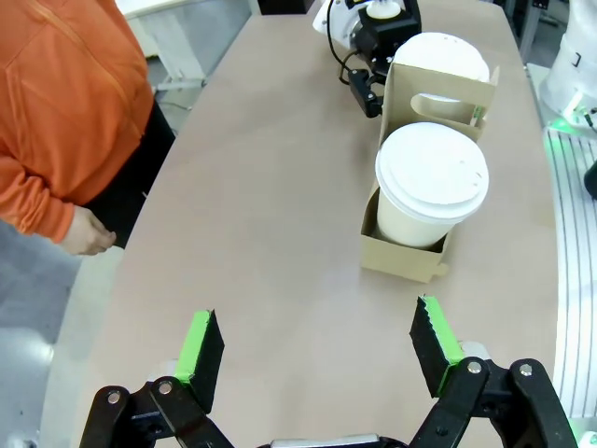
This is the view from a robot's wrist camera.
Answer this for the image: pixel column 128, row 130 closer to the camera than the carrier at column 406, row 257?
no
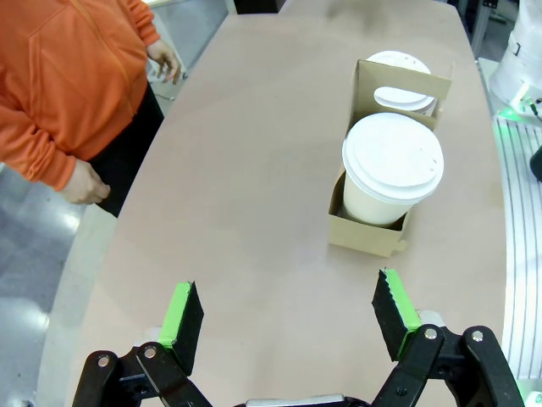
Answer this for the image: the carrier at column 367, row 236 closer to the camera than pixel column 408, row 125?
no
